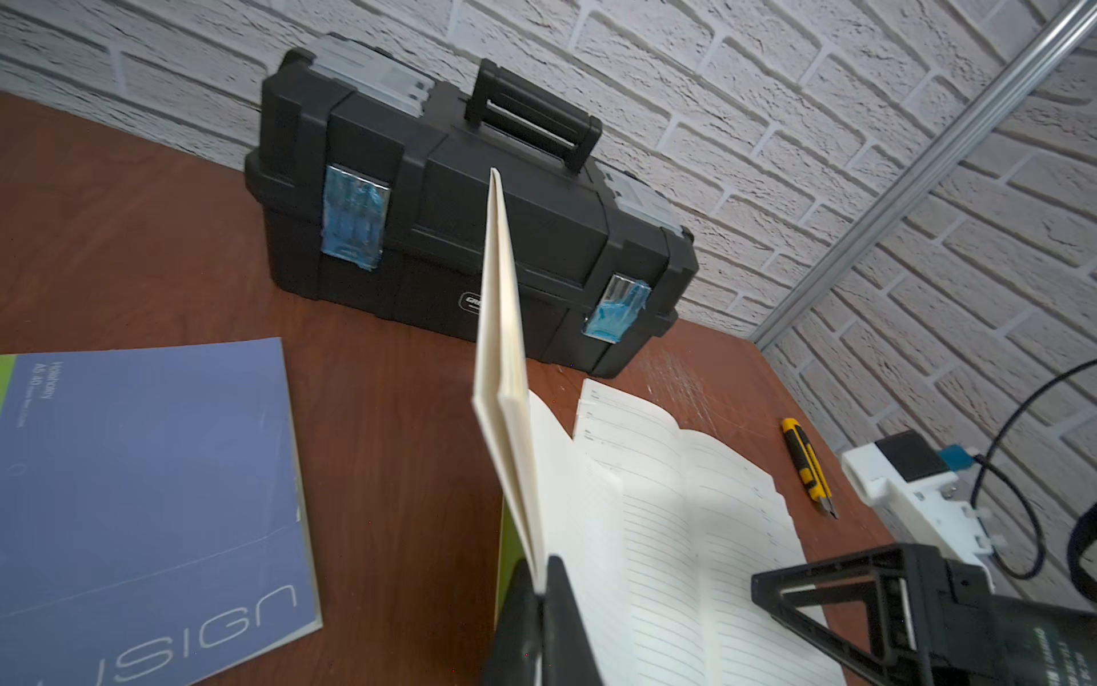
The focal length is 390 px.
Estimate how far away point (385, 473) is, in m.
0.29
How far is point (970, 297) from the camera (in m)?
0.56
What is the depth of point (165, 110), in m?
0.45
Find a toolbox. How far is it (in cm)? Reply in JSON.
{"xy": [379, 151], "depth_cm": 29.0}
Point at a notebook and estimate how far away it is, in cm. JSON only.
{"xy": [157, 575], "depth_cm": 20.6}
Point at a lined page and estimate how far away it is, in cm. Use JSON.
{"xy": [626, 432], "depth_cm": 42.8}
